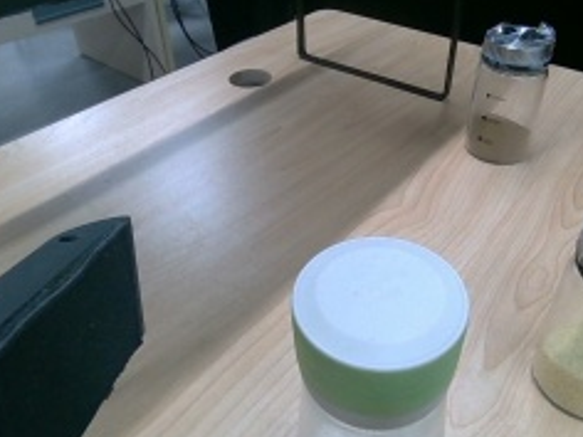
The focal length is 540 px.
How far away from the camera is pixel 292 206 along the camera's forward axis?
497 mm

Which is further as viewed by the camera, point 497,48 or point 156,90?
point 156,90

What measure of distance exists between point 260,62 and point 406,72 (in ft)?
0.665

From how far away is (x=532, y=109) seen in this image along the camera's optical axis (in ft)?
1.631

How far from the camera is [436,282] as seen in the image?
0.663 feet

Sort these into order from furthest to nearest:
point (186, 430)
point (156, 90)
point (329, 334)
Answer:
point (156, 90)
point (186, 430)
point (329, 334)

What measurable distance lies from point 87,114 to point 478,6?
944mm

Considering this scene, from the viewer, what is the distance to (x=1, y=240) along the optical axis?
48.1 cm

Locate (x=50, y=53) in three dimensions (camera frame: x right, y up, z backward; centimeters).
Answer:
(-104.1, 72.0, -238.9)

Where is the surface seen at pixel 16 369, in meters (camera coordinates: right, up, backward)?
(-0.031, -0.017, -0.064)

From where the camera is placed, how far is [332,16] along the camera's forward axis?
88.8 cm

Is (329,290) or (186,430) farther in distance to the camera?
(186,430)

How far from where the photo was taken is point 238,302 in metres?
0.409

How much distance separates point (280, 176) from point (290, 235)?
0.089 meters

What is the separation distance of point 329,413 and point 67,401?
0.145 m

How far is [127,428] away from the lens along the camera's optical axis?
1.096ft

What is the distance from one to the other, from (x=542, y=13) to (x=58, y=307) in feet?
4.138

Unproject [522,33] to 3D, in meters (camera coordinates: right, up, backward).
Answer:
(0.213, 0.171, -0.475)

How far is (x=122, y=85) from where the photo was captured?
211.2 centimetres

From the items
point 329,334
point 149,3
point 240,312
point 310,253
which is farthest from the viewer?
point 149,3

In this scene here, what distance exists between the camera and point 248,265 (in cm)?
43.9

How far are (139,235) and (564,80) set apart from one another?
554mm

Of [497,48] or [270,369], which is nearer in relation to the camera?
[270,369]
